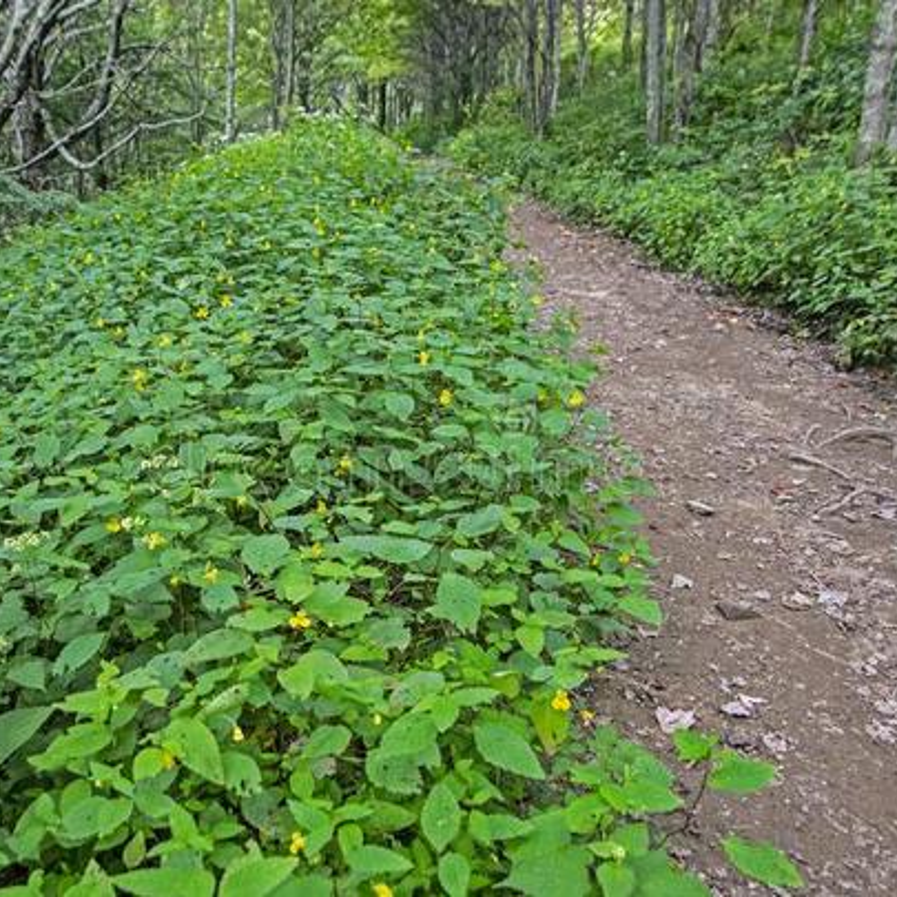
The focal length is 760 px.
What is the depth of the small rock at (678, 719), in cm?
297.1
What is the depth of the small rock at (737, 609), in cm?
366.2
